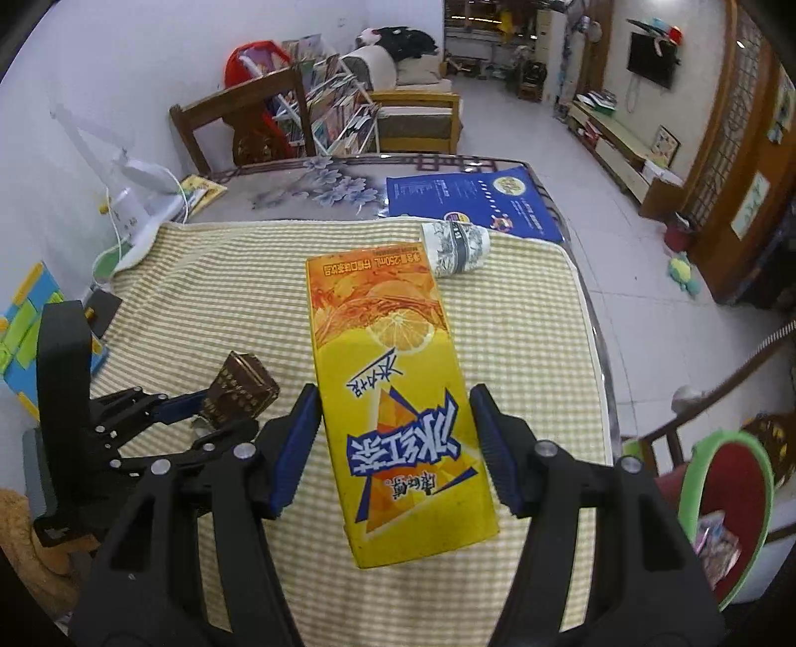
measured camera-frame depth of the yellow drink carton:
113 mm.
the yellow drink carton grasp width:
56 mm.
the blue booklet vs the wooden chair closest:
The blue booklet.
